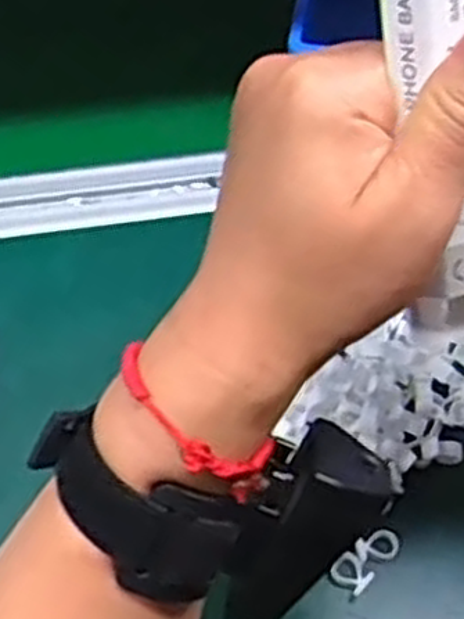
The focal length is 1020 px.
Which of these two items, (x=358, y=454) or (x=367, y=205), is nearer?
(x=367, y=205)

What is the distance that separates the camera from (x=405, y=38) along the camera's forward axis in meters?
0.256

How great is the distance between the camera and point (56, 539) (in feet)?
1.015

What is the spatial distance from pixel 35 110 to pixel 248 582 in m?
0.516

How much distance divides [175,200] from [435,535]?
0.736ft

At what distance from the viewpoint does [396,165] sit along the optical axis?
25.5 cm

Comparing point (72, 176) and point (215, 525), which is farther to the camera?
point (72, 176)

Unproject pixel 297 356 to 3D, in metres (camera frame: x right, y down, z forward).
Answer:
(0.018, 0.012, 0.277)

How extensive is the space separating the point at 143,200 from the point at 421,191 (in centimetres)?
32.7

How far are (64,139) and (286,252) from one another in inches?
13.79

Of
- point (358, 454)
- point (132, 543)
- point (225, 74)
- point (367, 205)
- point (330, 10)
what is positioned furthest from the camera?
point (225, 74)

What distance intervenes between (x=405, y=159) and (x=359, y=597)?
0.827 ft

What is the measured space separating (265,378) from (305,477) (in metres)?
0.057

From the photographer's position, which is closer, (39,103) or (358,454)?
(358,454)

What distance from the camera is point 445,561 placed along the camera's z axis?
0.461 m

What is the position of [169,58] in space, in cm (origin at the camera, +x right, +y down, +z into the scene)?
(-4.4, -17.6, 70.5)

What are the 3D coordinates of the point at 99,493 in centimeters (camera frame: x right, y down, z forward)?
(-3.8, 5.2, 30.1)

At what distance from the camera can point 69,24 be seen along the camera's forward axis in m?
0.704

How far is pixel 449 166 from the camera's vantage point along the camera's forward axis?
0.251 meters

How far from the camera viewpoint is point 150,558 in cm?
29.9

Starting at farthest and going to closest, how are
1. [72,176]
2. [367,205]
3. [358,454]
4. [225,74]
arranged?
[225,74] → [72,176] → [358,454] → [367,205]

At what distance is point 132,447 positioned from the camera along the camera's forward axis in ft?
0.963

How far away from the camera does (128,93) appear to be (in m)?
0.745
